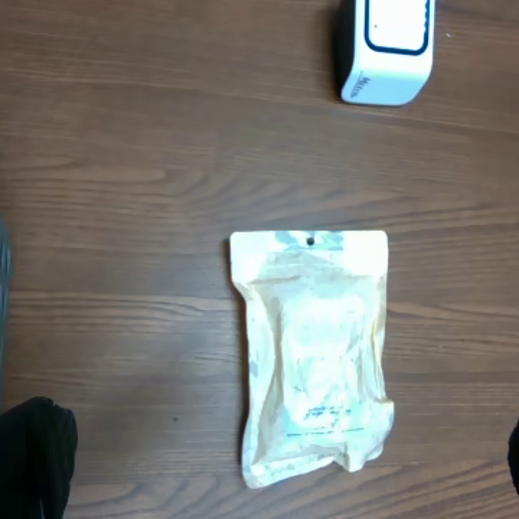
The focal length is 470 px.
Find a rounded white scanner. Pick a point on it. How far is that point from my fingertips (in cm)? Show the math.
Where the fingertips would meet: at (282, 426), depth: about 9.5 cm
Rounded white scanner: at (382, 26), depth: about 46.7 cm
Ahead = object depth - fingertip depth = 46.7 - 9.5 = 37.2 cm
Right of the fingertips: about 9.7 cm
Down from the fingertips: about -26.9 cm
Distance = sqrt(ahead^2 + right^2 + down^2) = sqrt(37.2^2 + 9.7^2 + (-26.9)^2) = 46.9 cm
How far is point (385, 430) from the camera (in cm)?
44.3
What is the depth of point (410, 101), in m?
0.546
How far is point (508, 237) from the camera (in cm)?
54.9
